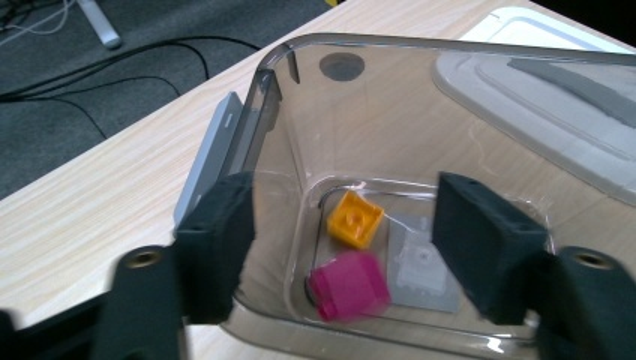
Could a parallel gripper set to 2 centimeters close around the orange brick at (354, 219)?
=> no
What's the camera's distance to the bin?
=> 17.7 centimeters
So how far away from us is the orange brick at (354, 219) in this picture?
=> 24.1 centimeters
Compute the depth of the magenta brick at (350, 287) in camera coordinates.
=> 21.1 centimeters
